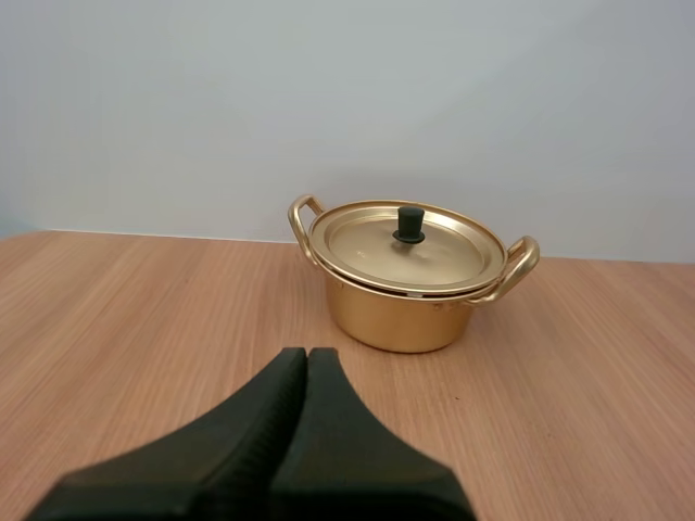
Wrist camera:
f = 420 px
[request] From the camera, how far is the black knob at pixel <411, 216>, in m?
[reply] 0.344 m.
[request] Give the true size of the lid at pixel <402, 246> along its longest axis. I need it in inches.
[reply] 6.3 in.
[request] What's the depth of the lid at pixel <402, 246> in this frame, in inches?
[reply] 13.6 in.
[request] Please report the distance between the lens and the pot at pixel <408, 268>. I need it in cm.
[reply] 32.0 cm.
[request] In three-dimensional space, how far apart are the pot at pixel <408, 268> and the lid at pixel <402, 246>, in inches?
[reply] 1.2 in.
